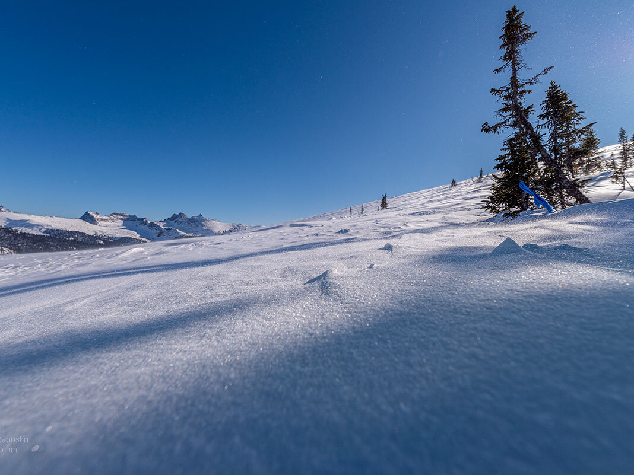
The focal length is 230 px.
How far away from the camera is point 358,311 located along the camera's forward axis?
1574 mm

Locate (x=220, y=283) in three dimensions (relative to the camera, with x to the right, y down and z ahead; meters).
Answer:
(-1.21, 0.58, 2.71)

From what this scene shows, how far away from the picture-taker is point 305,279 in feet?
8.34

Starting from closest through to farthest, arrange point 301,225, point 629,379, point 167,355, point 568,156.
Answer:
1. point 629,379
2. point 167,355
3. point 568,156
4. point 301,225

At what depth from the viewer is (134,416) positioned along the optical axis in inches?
35.7

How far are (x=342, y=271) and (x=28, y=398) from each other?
232cm

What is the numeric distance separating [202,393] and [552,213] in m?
5.69

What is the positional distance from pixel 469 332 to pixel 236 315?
151 cm

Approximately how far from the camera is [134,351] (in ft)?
4.38

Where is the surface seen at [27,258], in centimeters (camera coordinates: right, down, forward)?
(-1558, 116, 1111)

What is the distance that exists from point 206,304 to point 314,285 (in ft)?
3.42

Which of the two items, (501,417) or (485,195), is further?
(485,195)

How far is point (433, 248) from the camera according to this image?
3.23m

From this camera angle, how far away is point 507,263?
2027 mm

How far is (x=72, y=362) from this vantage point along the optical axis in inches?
50.5

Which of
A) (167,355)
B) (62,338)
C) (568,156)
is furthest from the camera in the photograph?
(568,156)

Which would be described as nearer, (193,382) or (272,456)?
(272,456)

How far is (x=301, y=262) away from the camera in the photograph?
339 cm

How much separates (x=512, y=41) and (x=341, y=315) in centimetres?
1164

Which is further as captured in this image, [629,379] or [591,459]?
[629,379]

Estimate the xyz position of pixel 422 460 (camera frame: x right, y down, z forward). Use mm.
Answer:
(322, 699, 727)

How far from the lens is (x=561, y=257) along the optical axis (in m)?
2.00

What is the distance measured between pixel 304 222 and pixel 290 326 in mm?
11500
